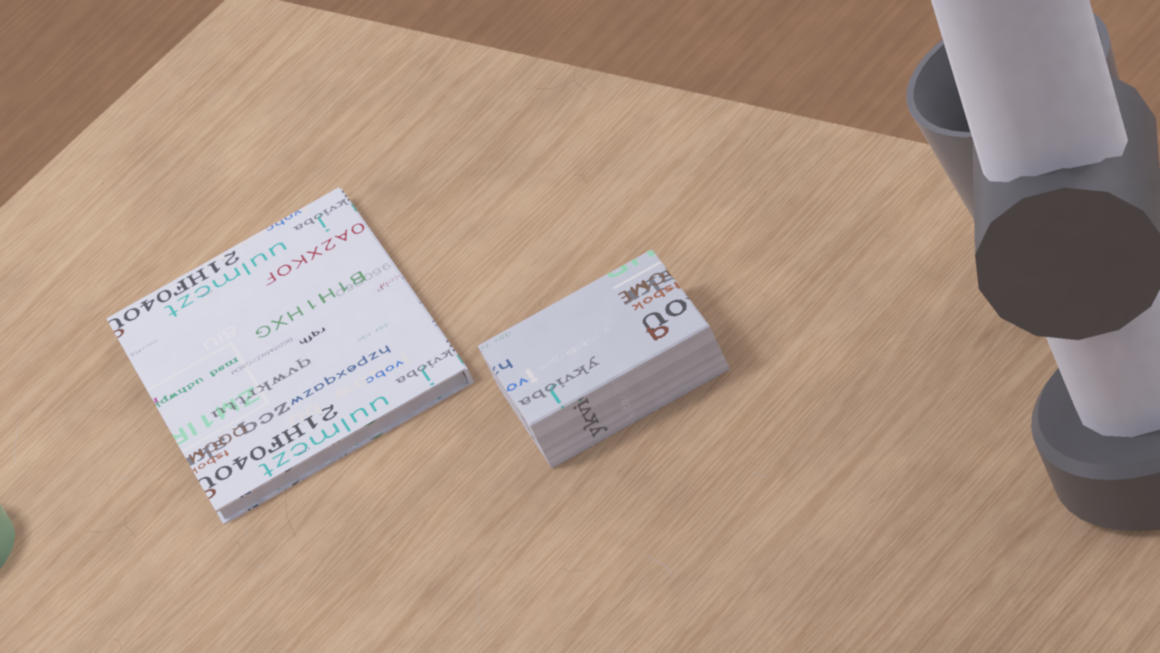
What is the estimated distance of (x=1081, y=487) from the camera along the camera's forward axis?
1724 mm

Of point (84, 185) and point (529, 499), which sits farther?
point (84, 185)

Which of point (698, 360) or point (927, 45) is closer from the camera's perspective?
point (698, 360)

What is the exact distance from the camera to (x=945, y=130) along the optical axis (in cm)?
178.0

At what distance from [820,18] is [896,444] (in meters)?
1.870

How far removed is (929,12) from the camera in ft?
11.872

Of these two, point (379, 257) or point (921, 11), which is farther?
point (921, 11)

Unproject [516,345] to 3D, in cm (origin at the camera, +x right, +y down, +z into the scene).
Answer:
(-2.7, 0.8, 193.4)

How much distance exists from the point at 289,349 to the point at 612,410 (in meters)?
0.198

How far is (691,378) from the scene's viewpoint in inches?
74.92

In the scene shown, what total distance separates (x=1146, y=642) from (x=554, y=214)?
46.3cm

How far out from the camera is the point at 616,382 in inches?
74.45

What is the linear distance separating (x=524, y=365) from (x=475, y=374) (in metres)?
0.060

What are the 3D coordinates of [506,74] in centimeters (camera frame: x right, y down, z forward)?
(-3.5, -12.1, 215.5)

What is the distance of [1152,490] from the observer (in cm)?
171.0

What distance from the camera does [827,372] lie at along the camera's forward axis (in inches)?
74.07

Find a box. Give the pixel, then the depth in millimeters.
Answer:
[603,358], 1903 millimeters

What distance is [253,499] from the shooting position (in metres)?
1.962
